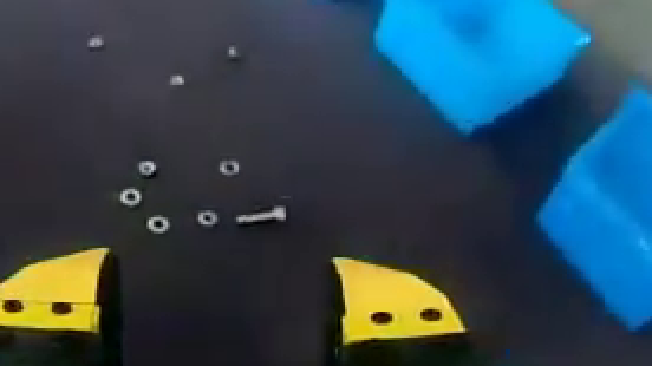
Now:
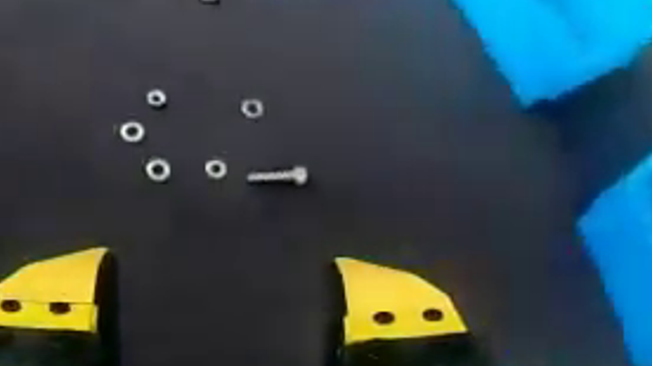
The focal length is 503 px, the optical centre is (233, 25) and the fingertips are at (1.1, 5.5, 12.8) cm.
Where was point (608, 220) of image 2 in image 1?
[564, 208]
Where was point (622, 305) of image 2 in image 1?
[595, 274]
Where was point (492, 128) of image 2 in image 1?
[441, 156]
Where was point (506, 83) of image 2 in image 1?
[447, 118]
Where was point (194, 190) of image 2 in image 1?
[191, 236]
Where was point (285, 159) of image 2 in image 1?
[265, 203]
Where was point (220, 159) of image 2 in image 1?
[211, 210]
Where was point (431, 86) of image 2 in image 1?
[380, 130]
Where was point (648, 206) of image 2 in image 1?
[598, 188]
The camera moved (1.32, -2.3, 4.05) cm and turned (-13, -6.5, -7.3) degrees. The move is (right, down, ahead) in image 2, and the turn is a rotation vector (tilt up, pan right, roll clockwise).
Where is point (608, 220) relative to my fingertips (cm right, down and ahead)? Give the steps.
In image 1: (564, 208)
Lens distortion: large, but it mostly cancels out here
Corrected for the turn = (564, 208) rotated by (13, 6.5, 7.3) degrees = (607, 140)
Shift in y = 140 - 220 = -80 px
Pixels from centre = 140 - 25 = 115 px
Depth = (focal length × move down - pixels from centre × move ahead) / shift = (503 × (-2.3) - 115 × 4.05) / (-80) = (-1156.9 - 465.75) / (-80) = -1622.65 / (-80) = 20.3 cm
Right of the camera ≈ 20.5 cm
Down from the camera ≈ 10.7 cm
From the fingertips = (right, down, depth) - fingertips = (20.5, 10.7, 20.3) - (1.1, 5.5, 12.8) = (19.4, 5.2, 7.5) cm
Between the fingers? no
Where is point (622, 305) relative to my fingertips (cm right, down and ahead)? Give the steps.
In image 1: (595, 274)
Lens distortion: too large to triangulate
Depth by eye ≈ 17.9 cm
Right of the camera ≈ 21.2 cm
Down from the camera ≈ 15.3 cm
From the fingertips = (right, down, depth) - fingertips = (21.2, 15.3, 17.9) - (1.1, 5.5, 12.8) = (20.1, 9.8, 5.1) cm
Between the fingers? no
